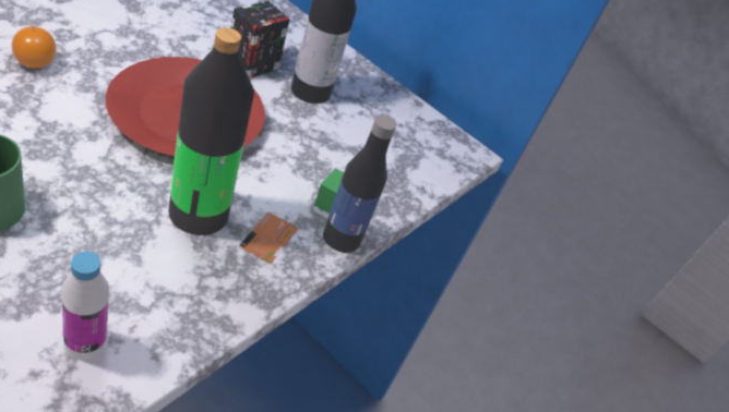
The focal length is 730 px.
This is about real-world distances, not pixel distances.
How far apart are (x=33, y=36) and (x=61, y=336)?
0.534 meters

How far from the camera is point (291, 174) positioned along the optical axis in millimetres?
1164

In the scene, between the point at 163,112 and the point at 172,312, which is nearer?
the point at 172,312

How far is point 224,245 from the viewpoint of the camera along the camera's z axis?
1.026 metres

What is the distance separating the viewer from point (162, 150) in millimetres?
1090

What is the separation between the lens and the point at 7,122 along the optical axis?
1.074 m

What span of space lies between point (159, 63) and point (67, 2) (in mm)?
254

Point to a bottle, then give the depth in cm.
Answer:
(85, 307), 77.8 cm

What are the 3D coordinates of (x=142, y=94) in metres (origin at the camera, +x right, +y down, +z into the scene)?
(-0.371, -0.187, 1.193)

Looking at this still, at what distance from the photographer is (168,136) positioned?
1142 millimetres

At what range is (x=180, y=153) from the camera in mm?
937

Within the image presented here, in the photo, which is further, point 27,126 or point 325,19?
point 325,19

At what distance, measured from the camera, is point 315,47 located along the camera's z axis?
122.6cm

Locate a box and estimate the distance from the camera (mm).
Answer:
[260, 36], 1249 mm

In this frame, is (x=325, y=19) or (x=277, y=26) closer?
(x=325, y=19)

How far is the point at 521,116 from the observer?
1.327 meters

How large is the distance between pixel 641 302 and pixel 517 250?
45.0cm

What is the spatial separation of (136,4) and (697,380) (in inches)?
79.77

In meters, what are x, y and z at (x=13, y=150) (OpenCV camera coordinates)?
(-0.460, -0.072, 0.929)
